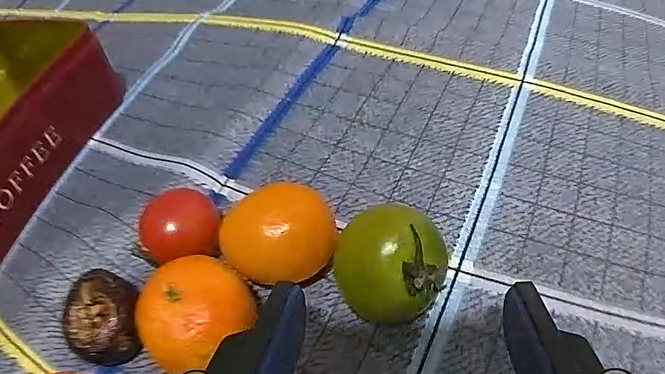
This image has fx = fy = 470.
For the green tomato seen at x=390, y=254, the width is 3.5 cm.
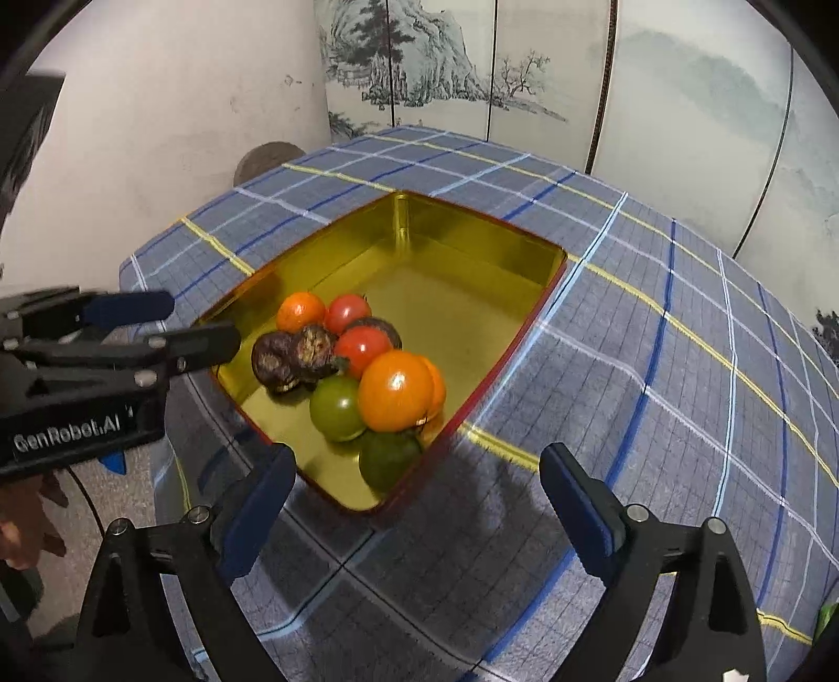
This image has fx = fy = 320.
For the orange fruit seen at x=397, y=384, the width is 3.5 cm.
